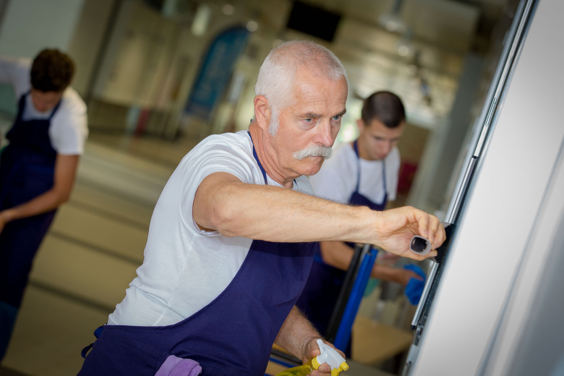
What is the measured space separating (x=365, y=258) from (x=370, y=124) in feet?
2.42

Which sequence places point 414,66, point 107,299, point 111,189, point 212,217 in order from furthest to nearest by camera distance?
point 414,66
point 111,189
point 107,299
point 212,217

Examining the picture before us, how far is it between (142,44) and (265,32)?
15.8 ft

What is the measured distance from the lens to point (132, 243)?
4719 millimetres

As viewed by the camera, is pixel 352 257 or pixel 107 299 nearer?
pixel 352 257

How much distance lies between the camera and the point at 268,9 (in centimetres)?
1143

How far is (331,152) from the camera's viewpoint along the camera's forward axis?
1103 millimetres

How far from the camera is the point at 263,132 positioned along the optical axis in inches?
44.2

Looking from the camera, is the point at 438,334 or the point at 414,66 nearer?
the point at 438,334

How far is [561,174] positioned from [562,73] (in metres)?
0.17

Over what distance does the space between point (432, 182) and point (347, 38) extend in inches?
204

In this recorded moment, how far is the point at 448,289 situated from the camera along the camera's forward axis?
2.74 ft

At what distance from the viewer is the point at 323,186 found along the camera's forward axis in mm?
2131

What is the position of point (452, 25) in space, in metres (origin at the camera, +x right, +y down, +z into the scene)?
(2.83, -2.70, 8.11)

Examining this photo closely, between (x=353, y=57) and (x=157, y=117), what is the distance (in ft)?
19.2

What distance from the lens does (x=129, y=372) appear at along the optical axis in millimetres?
1065

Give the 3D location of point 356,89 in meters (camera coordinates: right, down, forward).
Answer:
(2.61, -3.47, 17.17)

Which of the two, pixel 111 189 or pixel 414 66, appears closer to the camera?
pixel 111 189

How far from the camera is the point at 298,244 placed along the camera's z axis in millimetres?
1173

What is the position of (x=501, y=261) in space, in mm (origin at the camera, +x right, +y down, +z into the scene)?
(377, 126, 838)

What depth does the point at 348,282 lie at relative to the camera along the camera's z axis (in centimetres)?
177

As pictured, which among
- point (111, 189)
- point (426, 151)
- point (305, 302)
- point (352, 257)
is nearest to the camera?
point (352, 257)

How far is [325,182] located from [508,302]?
4.27 feet
